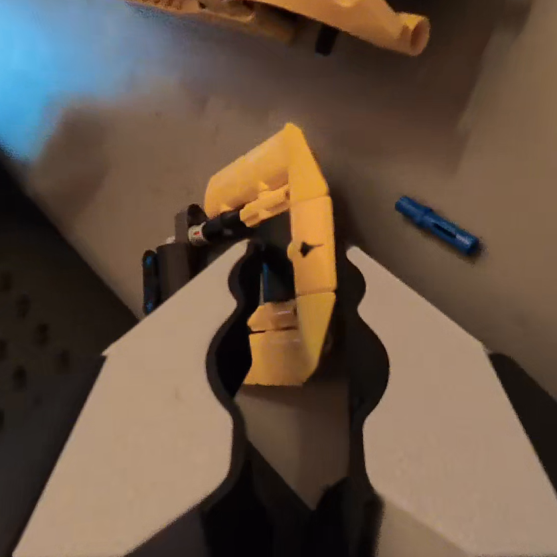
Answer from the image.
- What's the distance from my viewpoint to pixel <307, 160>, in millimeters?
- 145mm from the camera.
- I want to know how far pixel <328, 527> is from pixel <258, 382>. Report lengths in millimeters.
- ~46mm
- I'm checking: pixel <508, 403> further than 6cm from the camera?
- yes
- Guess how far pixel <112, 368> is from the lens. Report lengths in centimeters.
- Estimated at 9.2cm.
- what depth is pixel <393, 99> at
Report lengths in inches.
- I'd estimate 5.8in.
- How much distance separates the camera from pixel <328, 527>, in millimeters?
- It's roughly 149mm from the lens.
